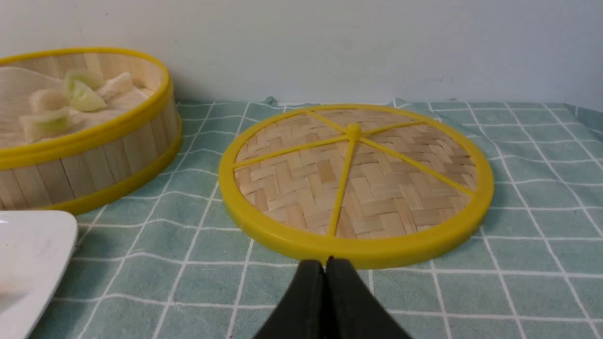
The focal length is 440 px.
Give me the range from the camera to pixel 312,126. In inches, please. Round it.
18
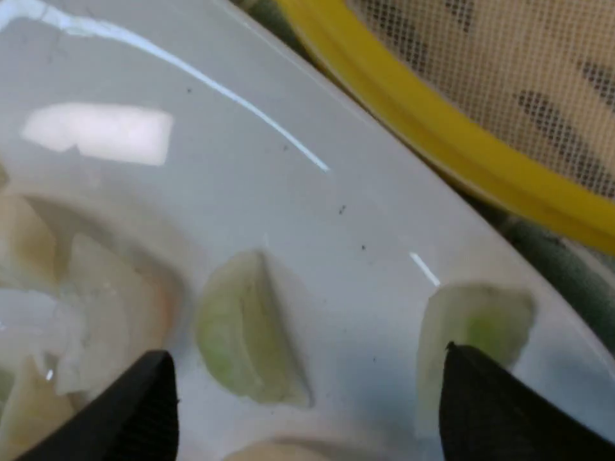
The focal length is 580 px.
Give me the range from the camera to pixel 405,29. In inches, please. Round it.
5
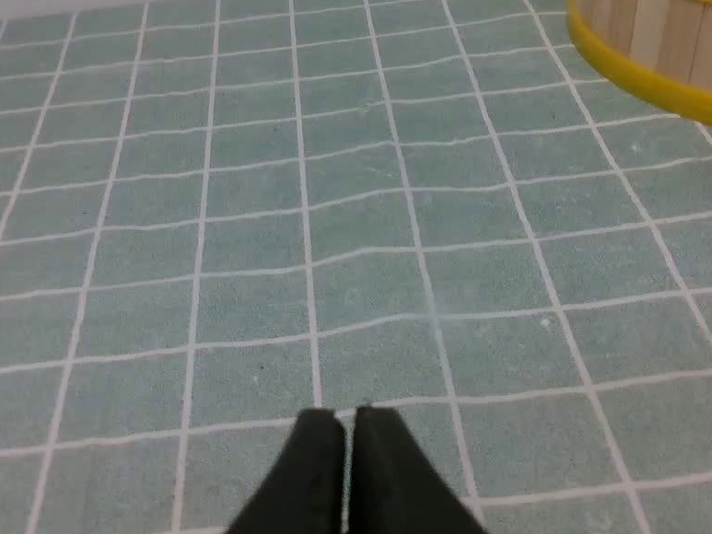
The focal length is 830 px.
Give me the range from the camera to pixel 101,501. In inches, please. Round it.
11
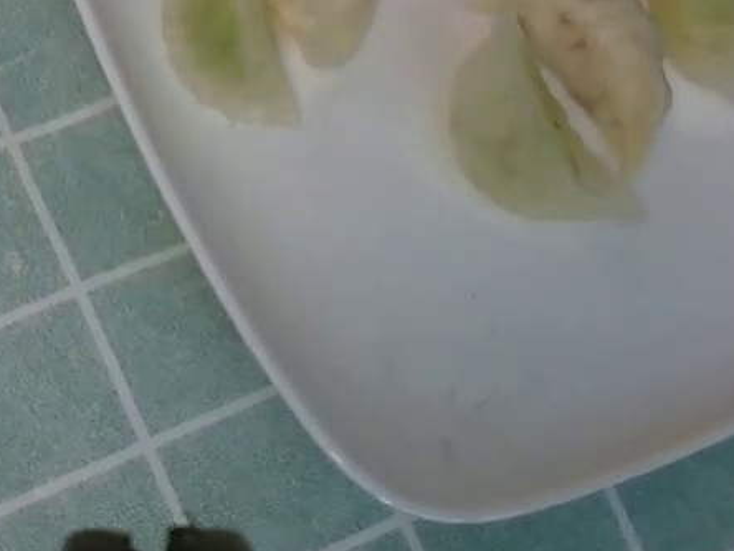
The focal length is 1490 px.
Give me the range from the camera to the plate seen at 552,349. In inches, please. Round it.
14
